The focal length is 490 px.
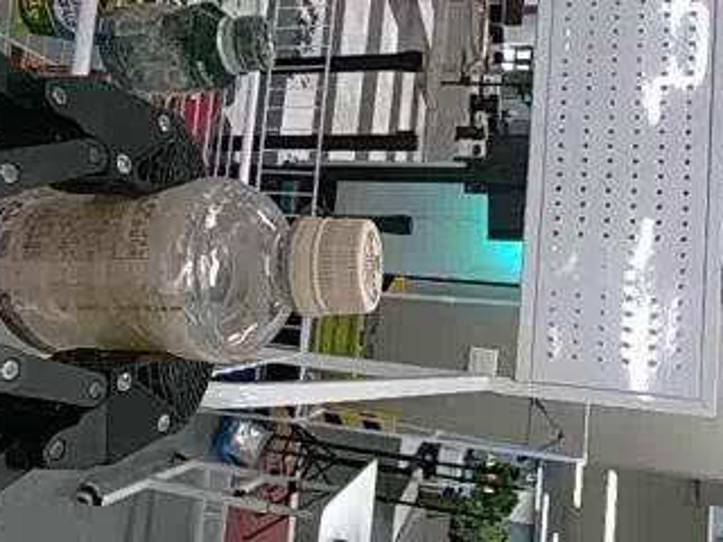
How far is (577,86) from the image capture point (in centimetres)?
51.8

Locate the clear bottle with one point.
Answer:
[134, 272]

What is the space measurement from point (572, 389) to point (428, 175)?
3.524 ft

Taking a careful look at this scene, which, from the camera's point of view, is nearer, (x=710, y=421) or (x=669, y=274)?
(x=669, y=274)

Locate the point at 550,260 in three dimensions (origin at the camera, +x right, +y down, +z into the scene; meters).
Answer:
(0.199, -0.011, 0.508)

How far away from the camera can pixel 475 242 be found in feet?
7.19

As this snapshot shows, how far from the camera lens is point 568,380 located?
0.50 m

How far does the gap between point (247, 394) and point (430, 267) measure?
1.96m

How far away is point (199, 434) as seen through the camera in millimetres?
2082

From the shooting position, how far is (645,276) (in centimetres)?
48.4

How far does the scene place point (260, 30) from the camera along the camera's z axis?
0.37 meters

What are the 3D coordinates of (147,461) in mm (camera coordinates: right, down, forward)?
(-761, 683, 1781)

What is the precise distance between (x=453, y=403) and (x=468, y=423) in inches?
4.22

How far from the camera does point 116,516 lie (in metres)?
1.66

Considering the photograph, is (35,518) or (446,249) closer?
(35,518)

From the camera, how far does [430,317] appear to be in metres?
2.21

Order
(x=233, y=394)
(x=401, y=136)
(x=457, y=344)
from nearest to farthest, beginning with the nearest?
(x=233, y=394) → (x=401, y=136) → (x=457, y=344)

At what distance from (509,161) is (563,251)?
0.99 meters
